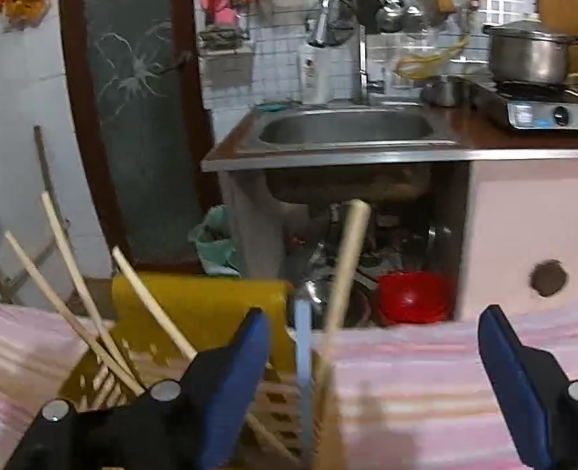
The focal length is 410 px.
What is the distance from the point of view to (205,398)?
0.277 feet

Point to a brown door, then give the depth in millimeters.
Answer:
(134, 50), 1368 millimeters

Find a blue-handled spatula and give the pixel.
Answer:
(303, 365)

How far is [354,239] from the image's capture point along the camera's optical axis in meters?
0.169

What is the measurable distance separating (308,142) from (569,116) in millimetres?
668

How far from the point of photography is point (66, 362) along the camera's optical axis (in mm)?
376

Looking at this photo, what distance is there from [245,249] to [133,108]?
33.83 inches

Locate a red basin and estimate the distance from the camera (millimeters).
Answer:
(414, 296), 1151 millimeters

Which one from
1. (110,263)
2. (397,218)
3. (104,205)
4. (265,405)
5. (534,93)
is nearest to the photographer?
(265,405)

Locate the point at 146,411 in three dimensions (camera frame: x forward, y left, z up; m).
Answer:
(0.078, 0.032, -0.038)

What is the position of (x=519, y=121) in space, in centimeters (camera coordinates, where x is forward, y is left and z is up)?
(82.3, -54.3, 27.0)

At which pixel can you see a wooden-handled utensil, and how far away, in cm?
(346, 273), 17.5 cm

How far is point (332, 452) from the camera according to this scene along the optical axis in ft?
0.632

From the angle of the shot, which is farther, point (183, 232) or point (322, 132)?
point (183, 232)

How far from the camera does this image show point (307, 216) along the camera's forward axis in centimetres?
150.6

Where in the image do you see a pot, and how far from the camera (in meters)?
(532,53), 0.824 meters

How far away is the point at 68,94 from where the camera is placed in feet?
4.842

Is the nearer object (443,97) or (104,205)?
(443,97)

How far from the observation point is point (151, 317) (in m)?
0.218

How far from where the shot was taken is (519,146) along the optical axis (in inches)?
31.43

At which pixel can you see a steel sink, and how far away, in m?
(348,129), 1.041 m

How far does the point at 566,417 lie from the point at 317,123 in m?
1.088

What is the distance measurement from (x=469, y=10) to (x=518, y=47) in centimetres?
34.8
